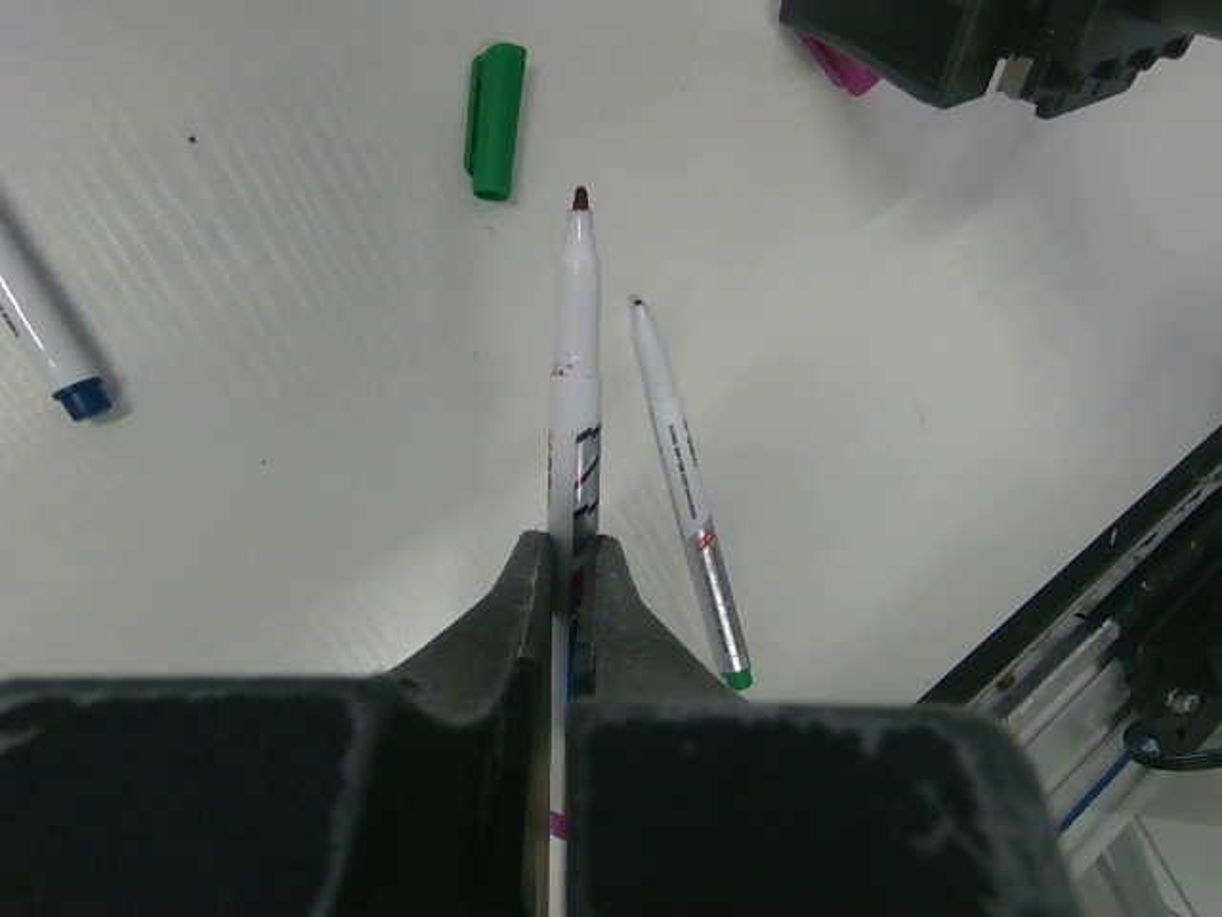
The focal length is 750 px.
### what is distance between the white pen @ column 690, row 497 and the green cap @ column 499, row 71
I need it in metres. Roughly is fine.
0.13 m

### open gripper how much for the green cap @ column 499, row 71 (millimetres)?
14 mm

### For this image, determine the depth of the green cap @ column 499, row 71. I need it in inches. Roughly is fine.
8 in

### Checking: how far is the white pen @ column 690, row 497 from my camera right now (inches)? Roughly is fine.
9 in

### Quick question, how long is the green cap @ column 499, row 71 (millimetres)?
43 mm

